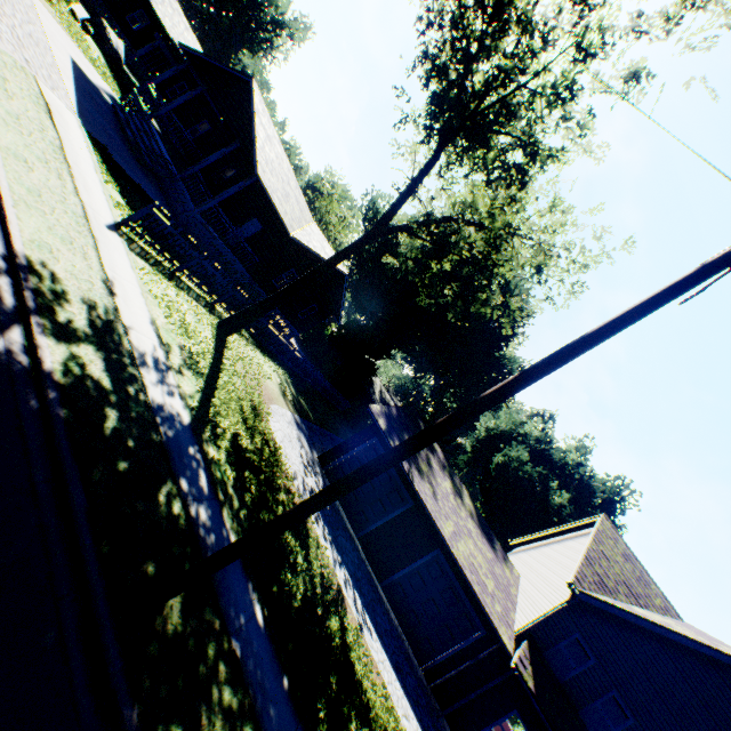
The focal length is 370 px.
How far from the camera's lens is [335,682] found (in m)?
7.98

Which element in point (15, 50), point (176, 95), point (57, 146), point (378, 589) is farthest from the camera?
point (176, 95)

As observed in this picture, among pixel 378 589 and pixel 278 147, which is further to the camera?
pixel 278 147

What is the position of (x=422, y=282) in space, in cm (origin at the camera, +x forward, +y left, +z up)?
(1559, -241, 353)

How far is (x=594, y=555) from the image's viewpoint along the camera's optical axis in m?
16.6

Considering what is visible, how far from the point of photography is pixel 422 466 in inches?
688

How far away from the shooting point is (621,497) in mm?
51312

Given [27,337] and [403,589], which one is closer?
[27,337]

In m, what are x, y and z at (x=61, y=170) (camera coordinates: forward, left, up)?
(8.94, 7.44, 4.76)

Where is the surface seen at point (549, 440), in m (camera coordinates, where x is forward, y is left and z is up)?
(49.00, -24.73, -10.03)

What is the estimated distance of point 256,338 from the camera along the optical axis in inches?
763

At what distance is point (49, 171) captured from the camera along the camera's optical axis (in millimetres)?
8383

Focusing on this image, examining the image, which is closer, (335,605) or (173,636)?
(173,636)

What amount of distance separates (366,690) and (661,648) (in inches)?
484

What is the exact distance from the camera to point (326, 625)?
910 cm

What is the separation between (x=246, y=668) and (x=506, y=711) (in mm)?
13726

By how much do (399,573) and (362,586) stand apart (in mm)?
2847

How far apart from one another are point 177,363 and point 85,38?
24.8 m

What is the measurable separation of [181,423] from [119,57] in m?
29.8

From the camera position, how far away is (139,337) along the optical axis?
811cm

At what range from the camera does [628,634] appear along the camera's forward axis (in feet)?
45.7

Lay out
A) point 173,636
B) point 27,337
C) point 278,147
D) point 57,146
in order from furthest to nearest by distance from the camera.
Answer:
point 278,147
point 57,146
point 27,337
point 173,636

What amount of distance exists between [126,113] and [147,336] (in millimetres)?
16023
